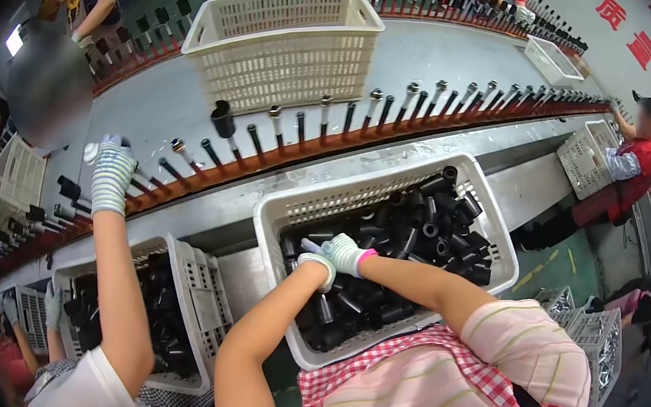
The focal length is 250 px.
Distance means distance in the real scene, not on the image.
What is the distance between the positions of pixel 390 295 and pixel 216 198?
46.8cm

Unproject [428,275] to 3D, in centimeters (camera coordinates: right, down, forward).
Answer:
(16.8, 11.9, 37.7)

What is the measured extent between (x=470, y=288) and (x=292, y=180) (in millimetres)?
456

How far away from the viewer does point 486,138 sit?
0.703m

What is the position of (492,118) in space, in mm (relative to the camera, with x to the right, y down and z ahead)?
(598, -310, 721)

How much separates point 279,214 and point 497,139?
2.473ft

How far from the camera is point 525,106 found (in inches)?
27.12

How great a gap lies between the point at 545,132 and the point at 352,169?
0.908 metres

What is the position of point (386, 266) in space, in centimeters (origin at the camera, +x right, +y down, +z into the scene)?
(11.6, 12.1, 46.5)

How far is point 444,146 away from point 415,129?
0.107m

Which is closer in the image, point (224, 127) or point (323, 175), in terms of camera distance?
point (224, 127)

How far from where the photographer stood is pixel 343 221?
0.686m

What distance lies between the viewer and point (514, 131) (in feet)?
2.373

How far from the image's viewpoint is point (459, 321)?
1.005ft

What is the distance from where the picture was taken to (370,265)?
0.492 metres

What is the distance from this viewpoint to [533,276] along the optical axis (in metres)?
1.334

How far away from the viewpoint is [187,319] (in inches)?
15.21

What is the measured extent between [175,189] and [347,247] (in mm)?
449

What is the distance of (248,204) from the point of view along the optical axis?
22.73 inches
